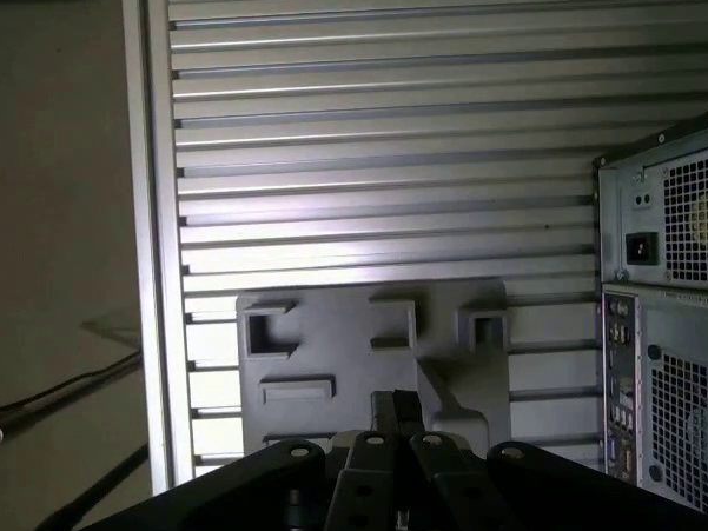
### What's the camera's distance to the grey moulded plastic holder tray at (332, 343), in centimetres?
37.4

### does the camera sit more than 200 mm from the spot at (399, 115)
yep

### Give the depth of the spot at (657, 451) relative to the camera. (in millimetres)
304

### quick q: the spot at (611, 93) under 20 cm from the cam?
nope

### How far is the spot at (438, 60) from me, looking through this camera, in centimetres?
37.4

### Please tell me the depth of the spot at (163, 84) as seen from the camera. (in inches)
14.9

